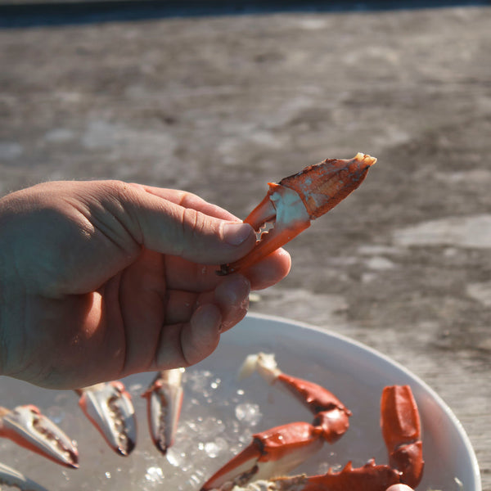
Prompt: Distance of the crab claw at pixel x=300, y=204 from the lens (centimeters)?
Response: 44.0 centimeters.

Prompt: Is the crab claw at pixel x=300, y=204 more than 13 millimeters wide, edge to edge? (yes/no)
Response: Yes.

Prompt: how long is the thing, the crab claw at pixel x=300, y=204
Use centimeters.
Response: 9.0 centimeters.

